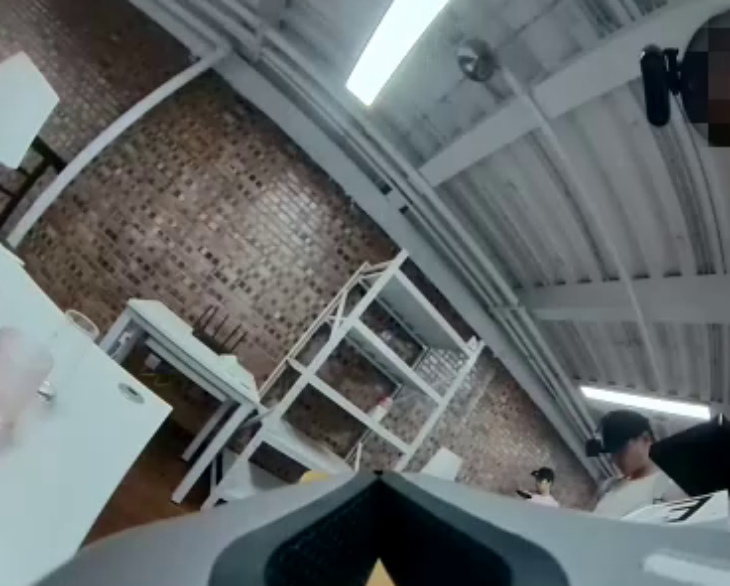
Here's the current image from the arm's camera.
If I'm looking through this camera, how far away is point column 488, row 52 in meters?
1.10 meters.
Looking at this photo, what's the depth of point column 157, row 408 in meters?
0.60 meters.
Which is farther away in this picture, point column 481, row 86 or point column 427, row 332?
Point column 427, row 332.
Please report the distance between the lens and point column 264, row 310. I need it in meters.
2.31 meters.
